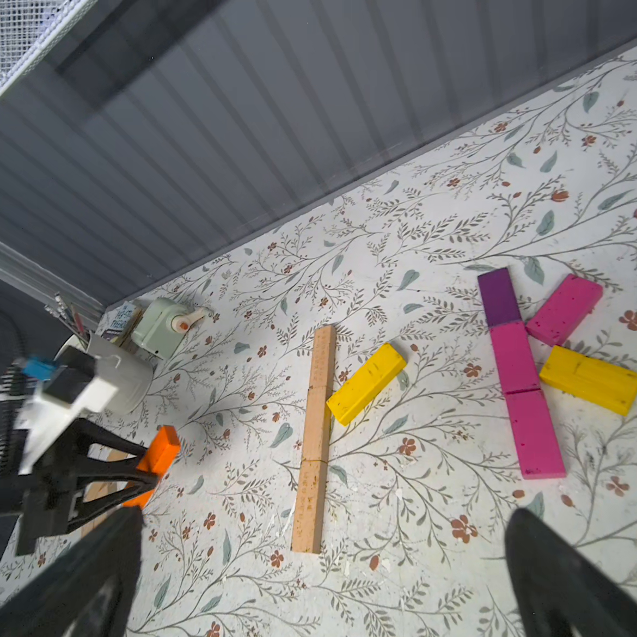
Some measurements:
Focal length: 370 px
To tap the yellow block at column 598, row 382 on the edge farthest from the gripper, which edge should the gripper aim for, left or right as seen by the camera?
right
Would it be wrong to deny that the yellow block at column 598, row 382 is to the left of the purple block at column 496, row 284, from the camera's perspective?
no
